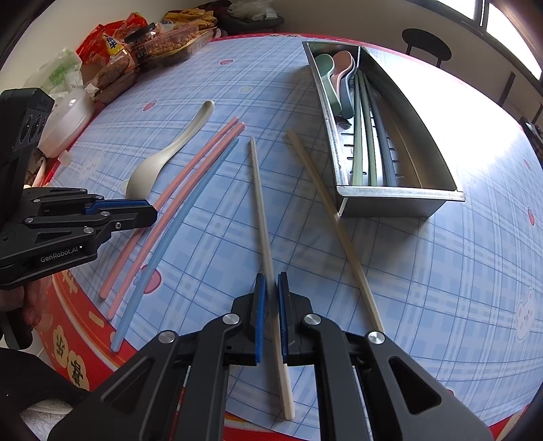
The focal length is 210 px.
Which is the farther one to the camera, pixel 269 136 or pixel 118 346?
pixel 269 136

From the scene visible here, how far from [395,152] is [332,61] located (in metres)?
0.160

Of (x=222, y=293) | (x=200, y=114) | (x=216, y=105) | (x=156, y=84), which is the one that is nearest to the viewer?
(x=222, y=293)

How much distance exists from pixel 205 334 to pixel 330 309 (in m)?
0.081

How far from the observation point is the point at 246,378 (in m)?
0.107

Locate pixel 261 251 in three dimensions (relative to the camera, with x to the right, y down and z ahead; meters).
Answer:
(-0.006, 0.017, 0.142)

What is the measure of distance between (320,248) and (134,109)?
0.385 metres

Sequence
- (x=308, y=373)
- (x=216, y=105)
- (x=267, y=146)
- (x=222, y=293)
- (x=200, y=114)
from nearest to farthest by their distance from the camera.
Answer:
(x=308, y=373)
(x=222, y=293)
(x=267, y=146)
(x=200, y=114)
(x=216, y=105)

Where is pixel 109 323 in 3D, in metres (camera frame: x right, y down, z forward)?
(-0.143, 0.087, 0.129)

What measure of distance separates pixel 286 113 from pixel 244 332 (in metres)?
0.205

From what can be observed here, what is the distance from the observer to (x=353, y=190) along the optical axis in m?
0.106

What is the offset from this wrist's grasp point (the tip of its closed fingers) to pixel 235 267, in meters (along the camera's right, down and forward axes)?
(-0.025, -0.008, 0.010)

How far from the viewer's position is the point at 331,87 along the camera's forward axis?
0.570 feet

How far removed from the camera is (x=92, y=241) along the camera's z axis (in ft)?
0.290

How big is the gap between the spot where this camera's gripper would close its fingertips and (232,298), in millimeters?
29

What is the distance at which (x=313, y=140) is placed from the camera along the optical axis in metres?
0.177

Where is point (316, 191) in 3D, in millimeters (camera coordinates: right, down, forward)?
(35, -26, 155)

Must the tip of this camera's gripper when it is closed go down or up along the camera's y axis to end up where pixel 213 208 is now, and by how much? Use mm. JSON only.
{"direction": "up", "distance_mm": 51}

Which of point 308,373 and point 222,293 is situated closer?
point 308,373

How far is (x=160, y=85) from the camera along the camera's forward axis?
0.300 m

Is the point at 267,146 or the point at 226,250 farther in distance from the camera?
the point at 267,146

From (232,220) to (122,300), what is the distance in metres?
0.121

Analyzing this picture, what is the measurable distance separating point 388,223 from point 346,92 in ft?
0.474

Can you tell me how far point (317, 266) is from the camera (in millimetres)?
133

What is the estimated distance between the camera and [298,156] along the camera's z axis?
171 millimetres

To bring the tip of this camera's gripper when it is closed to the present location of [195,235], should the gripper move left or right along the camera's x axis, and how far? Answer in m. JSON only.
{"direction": "left", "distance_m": 0.058}

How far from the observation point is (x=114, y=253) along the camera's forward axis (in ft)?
0.515
